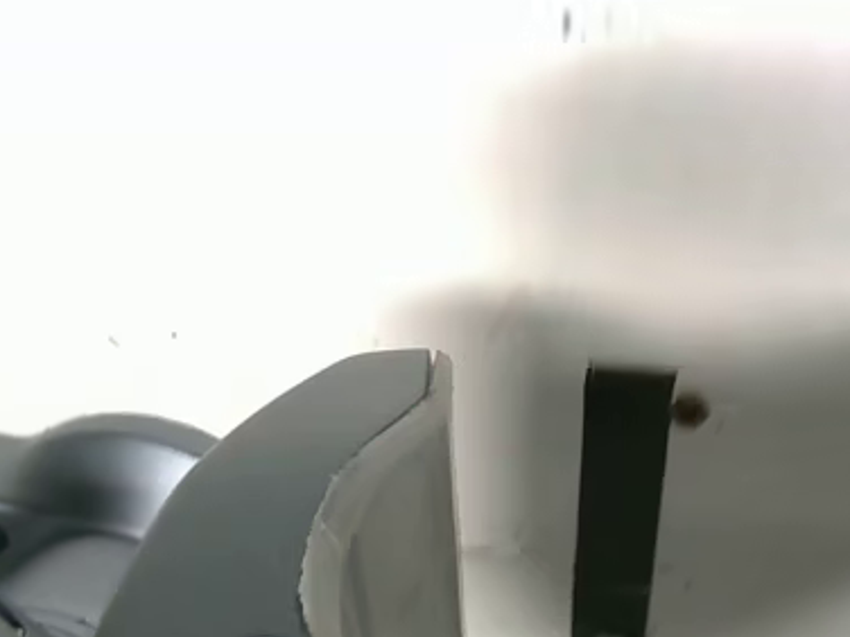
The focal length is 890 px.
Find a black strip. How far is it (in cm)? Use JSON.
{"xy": [625, 531], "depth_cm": 22.1}
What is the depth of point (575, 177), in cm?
18.1
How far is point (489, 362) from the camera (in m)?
0.205
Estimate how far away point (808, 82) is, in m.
0.165
